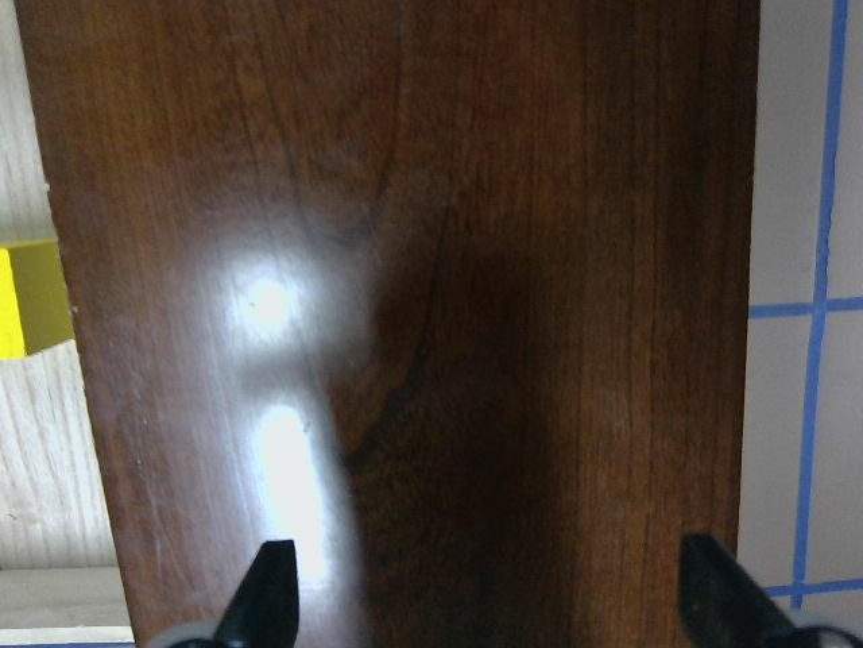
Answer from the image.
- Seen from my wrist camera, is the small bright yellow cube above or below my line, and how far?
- 5.4 centimeters up relative to the gripper axis.
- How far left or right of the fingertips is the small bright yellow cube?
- About 19.5 centimeters to the left, I think.
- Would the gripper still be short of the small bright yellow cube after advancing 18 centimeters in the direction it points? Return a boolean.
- false
